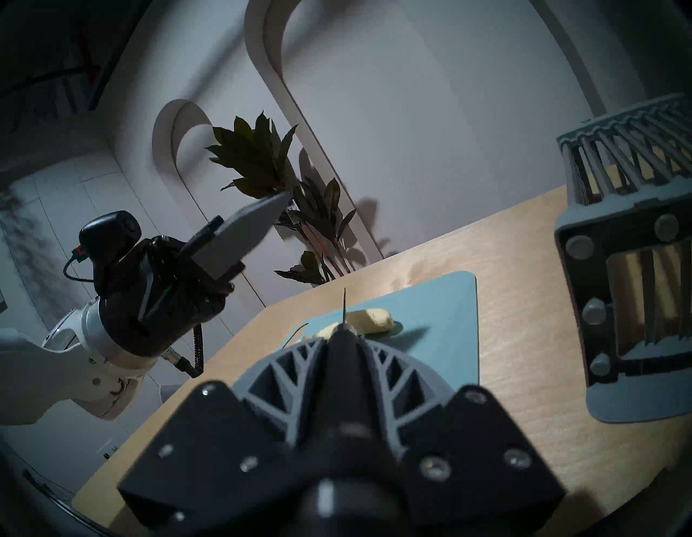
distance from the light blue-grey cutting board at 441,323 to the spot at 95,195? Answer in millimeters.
approx. 2850 mm
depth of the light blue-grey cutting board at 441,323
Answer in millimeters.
approx. 228 mm
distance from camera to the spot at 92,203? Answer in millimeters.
approx. 1869 mm
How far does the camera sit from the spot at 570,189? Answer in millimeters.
approx. 122 mm
